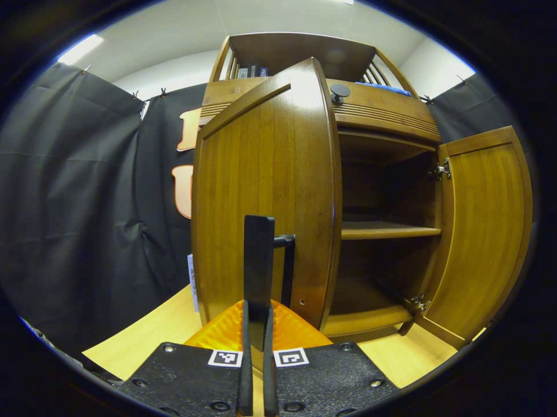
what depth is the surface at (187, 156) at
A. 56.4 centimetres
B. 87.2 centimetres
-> B
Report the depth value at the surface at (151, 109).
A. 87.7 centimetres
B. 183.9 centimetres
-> A
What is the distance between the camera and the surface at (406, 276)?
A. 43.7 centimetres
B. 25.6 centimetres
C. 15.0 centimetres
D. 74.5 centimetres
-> A
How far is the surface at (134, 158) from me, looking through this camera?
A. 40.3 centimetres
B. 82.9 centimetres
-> B
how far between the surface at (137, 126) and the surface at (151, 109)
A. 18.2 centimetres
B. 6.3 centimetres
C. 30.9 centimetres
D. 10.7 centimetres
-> A
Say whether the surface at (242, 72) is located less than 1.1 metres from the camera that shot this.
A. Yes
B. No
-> A
